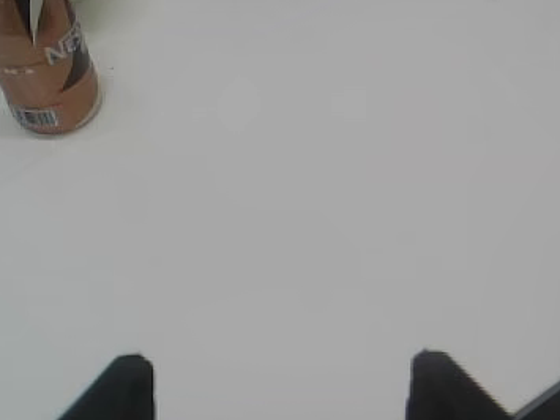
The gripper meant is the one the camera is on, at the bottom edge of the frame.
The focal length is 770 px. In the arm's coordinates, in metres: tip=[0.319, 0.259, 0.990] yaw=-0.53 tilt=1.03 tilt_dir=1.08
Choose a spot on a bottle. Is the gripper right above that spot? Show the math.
Bottle: pixel (30, 27)
Where the gripper would land: below the image
Error right in the image ≈ -0.142 m
Error up in the image ≈ 0.289 m
Image right, in the arm's axes = (cos(yaw), sin(yaw)) = (cos(-0.53), sin(-0.53)) = (0.863, -0.506)
Image up, in the arm's axes = (-sin(yaw), cos(yaw)) = (0.506, 0.863)
Move = error right · image right + error up · image up = -0.142 · (0.863, -0.506) + 0.289 · (0.506, 0.863) = (0.024, 0.321) m
Goal = tip + move = (0.319, 0.259) + (0.024, 0.321) = (0.343, 0.580) m
Distance to move = √(0.024² + 0.321²) = 0.322 m
Lined up (within 0.02 m)? 0.322 ≥ 0.02, so no
